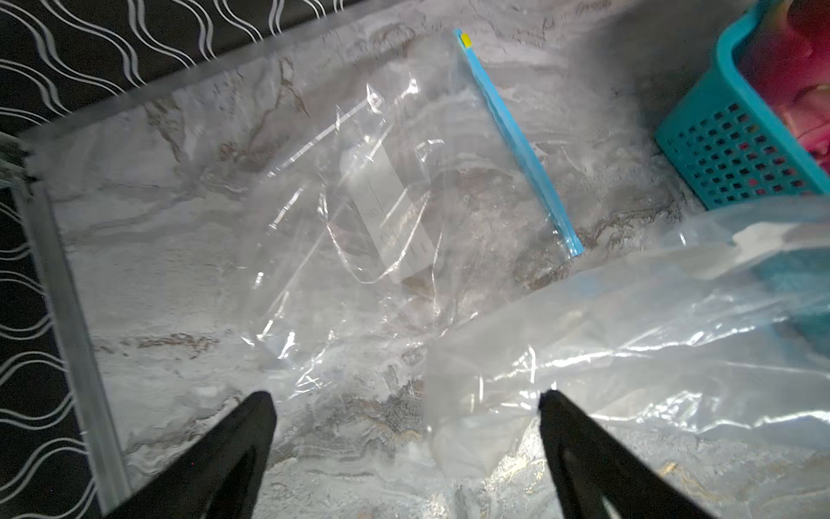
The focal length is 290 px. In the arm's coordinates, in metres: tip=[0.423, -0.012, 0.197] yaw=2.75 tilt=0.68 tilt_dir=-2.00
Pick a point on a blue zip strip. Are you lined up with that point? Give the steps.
Blue zip strip: pixel (511, 132)
Where the gripper would land if it went straight down: (403, 346)
Offset right in the picture ≈ 0.117 m
Offset up in the picture ≈ 0.207 m
Picture right, in the arm's axes = (cos(yaw), sin(yaw)) = (cos(2.75), sin(2.75)) = (-0.924, 0.382)
Picture up, in the arm's axes = (-sin(yaw), cos(yaw)) = (-0.382, -0.924)
Move = offset right × picture right + offset up × picture up = 0.117 × (-0.924, 0.382) + 0.207 × (-0.382, -0.924) = (-0.187, -0.147) m
Target = tip + move = (0.423, -0.012) + (-0.187, -0.147) = (0.236, -0.159) m
Length of the move = √((-0.187)² + (-0.147)²) = 0.238 m
Lined up (within 0.02 m)? 0.238 ≥ 0.02, so no
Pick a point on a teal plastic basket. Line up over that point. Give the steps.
Teal plastic basket: pixel (736, 154)
Where the gripper would land if it went straight down: (403, 346)
Offset right in the picture ≈ 0.298 m
Offset up in the picture ≈ 0.158 m
Picture right, in the arm's axes = (cos(yaw), sin(yaw)) = (cos(2.75), sin(2.75)) = (-0.924, 0.382)
Picture up, in the arm's axes = (-sin(yaw), cos(yaw)) = (-0.382, -0.924)
Move = offset right × picture right + offset up × picture up = 0.298 × (-0.924, 0.382) + 0.158 × (-0.382, -0.924) = (-0.336, -0.032) m
Target = tip + move = (0.423, -0.012) + (-0.336, -0.032) = (0.087, -0.044) m
Length of the move = √((-0.336)² + (-0.032)²) = 0.338 m
Lined up before moving (within 0.02 m)? 0.338 ≥ 0.02, so no
